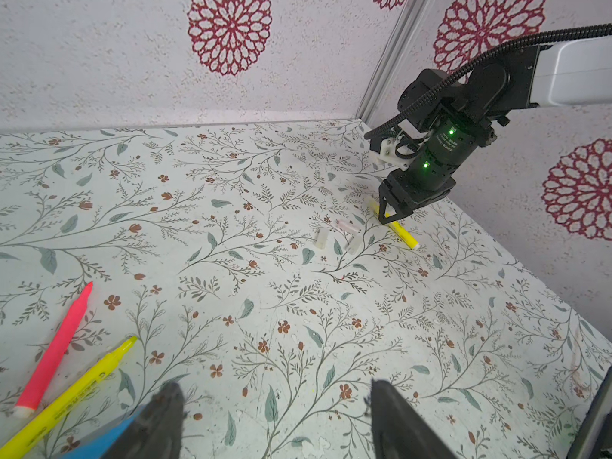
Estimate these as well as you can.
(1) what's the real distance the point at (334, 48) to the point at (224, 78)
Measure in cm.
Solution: 28.6 centimeters
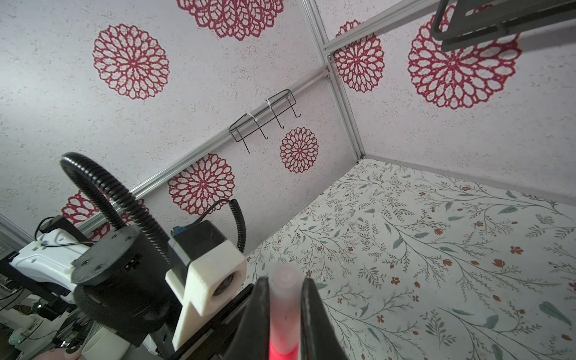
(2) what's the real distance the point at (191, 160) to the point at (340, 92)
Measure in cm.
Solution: 59.1 centimeters
